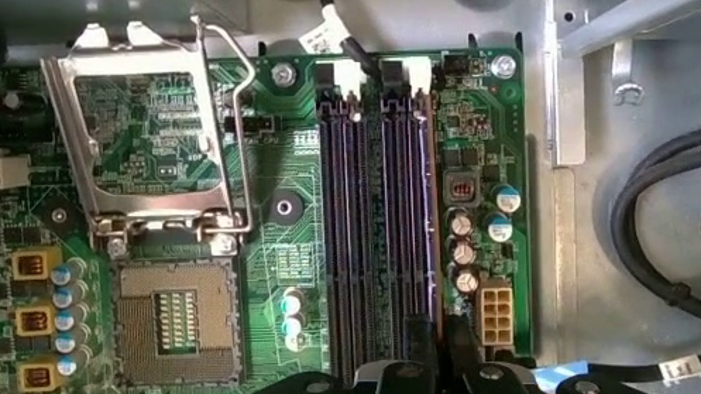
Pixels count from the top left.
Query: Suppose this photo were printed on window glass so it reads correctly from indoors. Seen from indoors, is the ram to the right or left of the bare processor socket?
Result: right
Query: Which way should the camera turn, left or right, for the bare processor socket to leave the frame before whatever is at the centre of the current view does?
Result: right
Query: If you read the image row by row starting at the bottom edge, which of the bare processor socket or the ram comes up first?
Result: the bare processor socket
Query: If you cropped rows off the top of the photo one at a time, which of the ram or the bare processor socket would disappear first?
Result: the ram
